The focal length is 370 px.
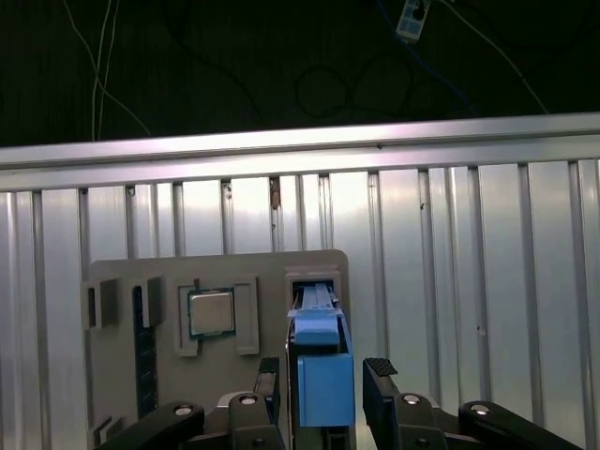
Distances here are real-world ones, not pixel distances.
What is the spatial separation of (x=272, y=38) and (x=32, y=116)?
0.804 m

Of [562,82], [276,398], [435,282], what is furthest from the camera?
[562,82]

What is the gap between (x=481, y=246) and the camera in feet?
0.978

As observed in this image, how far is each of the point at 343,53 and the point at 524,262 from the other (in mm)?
1013

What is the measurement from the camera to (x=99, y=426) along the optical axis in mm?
282

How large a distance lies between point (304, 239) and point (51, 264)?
0.692 ft

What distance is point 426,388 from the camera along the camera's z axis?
0.294m

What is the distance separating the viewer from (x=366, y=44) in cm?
113.2

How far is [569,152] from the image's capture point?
11.58 inches

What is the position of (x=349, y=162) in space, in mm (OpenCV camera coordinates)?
(41, -55, 301)

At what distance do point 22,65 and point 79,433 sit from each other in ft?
4.352

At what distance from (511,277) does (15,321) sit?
0.407 metres

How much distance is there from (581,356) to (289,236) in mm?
252

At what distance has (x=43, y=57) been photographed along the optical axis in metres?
1.177

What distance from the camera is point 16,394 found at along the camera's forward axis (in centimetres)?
30.3

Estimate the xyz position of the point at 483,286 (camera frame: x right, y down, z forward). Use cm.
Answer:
(14.9, 4.5, 29.7)

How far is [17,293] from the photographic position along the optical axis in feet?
1.000

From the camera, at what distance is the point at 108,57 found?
1165 millimetres

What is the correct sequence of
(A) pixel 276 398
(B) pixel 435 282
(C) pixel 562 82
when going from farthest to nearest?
(C) pixel 562 82, (B) pixel 435 282, (A) pixel 276 398

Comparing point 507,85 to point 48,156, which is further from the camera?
point 507,85

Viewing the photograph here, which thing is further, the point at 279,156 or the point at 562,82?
the point at 562,82

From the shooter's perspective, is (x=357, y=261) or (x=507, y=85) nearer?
(x=357, y=261)

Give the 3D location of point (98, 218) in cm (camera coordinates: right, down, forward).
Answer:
(-16.5, -1.0, 30.5)
